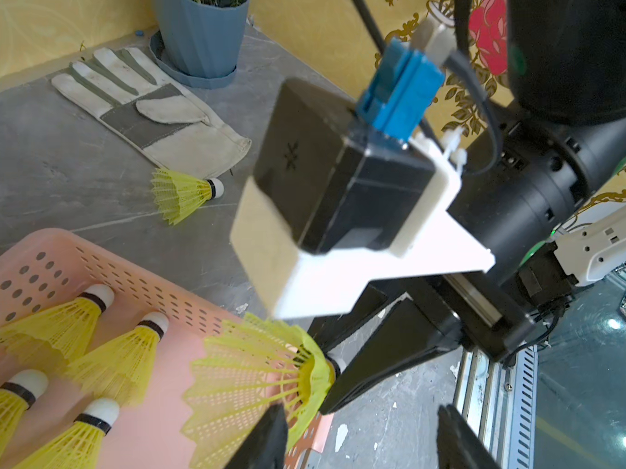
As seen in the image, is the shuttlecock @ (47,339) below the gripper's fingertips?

No

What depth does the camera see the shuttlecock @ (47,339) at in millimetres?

250mm

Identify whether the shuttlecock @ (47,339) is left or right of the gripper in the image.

Left

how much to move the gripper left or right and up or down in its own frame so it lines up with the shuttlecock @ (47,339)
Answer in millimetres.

252mm left, 87mm down

